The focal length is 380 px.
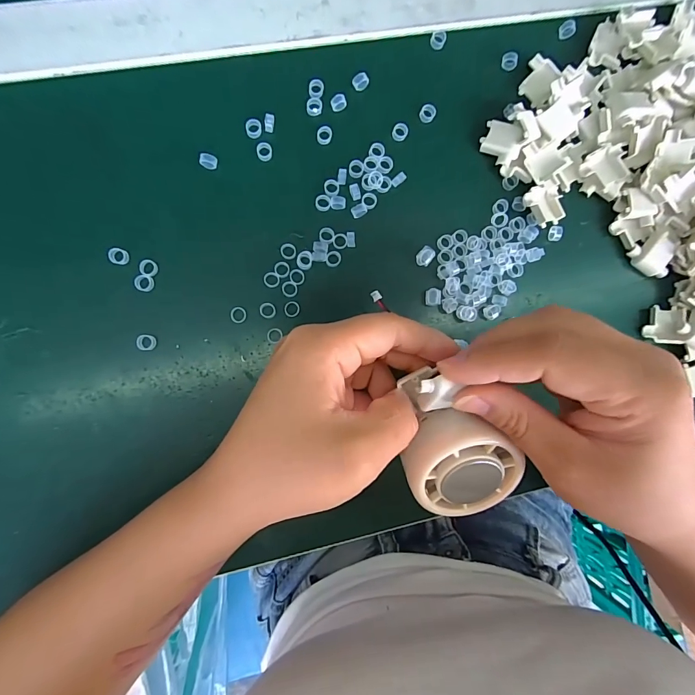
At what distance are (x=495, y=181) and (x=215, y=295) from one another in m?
0.189

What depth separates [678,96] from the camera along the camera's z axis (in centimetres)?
24.1

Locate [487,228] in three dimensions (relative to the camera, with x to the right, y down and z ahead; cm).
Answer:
(8.9, -7.6, 24.2)

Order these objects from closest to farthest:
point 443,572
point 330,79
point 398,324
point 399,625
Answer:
point 398,324 → point 399,625 → point 330,79 → point 443,572

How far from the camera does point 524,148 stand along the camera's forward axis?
23.6 cm

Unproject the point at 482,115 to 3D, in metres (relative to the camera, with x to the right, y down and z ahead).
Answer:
(0.084, -0.146, 0.240)

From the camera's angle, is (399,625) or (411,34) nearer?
(399,625)

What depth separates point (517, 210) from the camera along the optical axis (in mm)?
244

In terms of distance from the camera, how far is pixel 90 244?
21.3 centimetres

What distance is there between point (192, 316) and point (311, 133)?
130 millimetres

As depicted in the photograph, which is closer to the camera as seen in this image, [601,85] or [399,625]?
[399,625]

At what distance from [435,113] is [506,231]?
0.282 feet

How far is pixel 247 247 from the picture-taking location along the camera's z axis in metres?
0.225

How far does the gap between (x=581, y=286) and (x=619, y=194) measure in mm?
62

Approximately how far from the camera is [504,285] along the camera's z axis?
24.1cm

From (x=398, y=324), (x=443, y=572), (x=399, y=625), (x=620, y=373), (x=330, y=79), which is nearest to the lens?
(x=620, y=373)

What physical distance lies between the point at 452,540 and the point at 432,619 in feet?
0.295

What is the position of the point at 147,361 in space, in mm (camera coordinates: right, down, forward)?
(-115, 8, 219)

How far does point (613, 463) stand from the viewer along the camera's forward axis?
0.143m

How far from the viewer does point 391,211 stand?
0.236 metres

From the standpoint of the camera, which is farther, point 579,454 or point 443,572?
point 443,572

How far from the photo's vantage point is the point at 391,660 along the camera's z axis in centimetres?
18.2

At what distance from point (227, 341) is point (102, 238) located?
89 mm
